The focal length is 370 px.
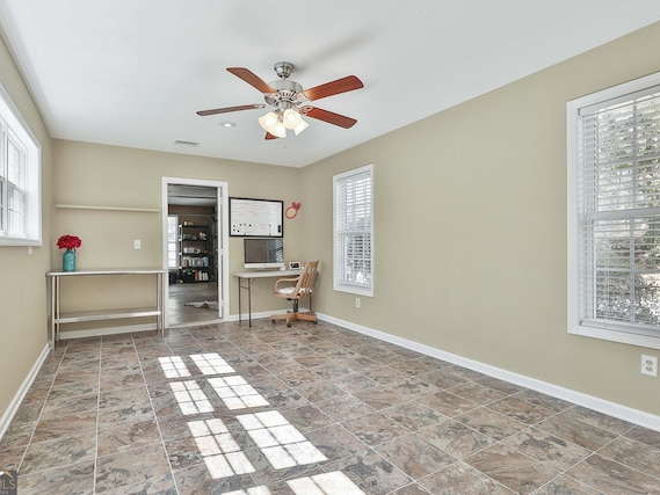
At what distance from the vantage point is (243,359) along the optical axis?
3.68 meters

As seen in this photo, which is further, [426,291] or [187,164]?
[187,164]

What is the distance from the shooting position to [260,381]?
3.09m

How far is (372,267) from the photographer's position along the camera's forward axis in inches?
183

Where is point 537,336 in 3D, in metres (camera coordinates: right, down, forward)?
(1.60, 0.69, 2.95)

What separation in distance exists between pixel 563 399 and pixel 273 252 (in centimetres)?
414

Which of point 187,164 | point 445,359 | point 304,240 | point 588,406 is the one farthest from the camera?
point 304,240

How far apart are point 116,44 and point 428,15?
2.04 metres

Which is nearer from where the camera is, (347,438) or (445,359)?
(347,438)

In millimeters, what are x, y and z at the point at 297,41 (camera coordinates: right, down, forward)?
(-218, -1368, 2456)

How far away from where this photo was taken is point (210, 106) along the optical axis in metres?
3.51

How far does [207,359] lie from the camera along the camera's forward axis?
3.68 metres

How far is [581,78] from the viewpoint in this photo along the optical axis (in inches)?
106

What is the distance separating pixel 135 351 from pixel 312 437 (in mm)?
2647

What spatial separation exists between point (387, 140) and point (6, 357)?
157 inches

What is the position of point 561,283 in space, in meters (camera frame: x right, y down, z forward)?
(1.70, 0.26, 2.81)

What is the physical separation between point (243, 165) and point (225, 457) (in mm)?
4474

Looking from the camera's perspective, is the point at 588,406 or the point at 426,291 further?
the point at 426,291

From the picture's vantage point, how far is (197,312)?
6.32m

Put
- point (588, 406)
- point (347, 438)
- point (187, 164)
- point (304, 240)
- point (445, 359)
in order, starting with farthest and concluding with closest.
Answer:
point (304, 240), point (187, 164), point (445, 359), point (588, 406), point (347, 438)

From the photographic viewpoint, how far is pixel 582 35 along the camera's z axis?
247 centimetres

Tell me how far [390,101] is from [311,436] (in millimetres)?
2867

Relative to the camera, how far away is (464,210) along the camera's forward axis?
3.53 metres
